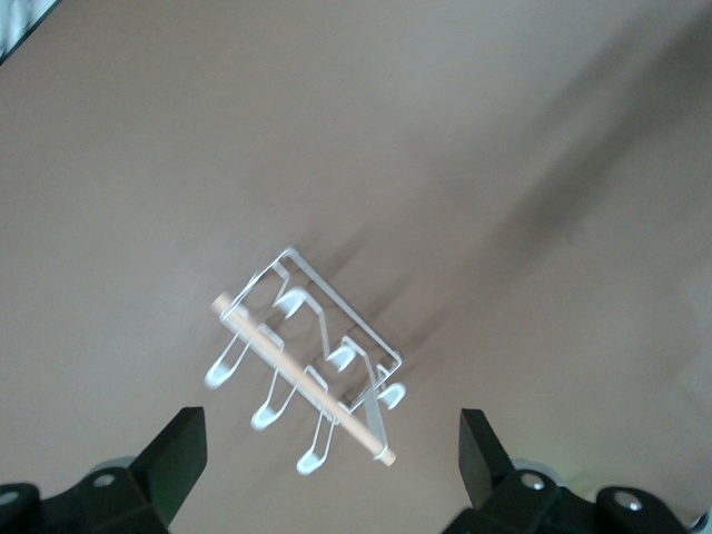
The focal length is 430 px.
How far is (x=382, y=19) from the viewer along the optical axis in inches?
21.99

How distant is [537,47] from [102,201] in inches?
24.28

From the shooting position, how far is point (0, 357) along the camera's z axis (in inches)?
22.81

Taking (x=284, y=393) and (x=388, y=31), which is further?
(x=284, y=393)

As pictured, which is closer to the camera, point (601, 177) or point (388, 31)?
point (388, 31)

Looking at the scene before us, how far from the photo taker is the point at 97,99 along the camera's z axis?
54.5cm

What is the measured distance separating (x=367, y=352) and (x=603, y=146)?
0.443 meters

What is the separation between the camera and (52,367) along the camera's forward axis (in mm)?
587

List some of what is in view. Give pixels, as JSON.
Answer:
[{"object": "rack", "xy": [306, 362]}]

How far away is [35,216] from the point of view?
0.558m

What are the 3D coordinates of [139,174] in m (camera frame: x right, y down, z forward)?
(-0.288, -0.128, 0.561)

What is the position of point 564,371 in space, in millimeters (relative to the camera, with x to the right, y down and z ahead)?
(309, 150, 647)

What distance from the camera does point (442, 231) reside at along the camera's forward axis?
60.3 centimetres

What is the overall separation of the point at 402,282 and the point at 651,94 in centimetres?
43.8

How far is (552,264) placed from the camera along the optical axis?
622 millimetres

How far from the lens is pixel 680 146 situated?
613 mm

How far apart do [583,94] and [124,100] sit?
614 mm
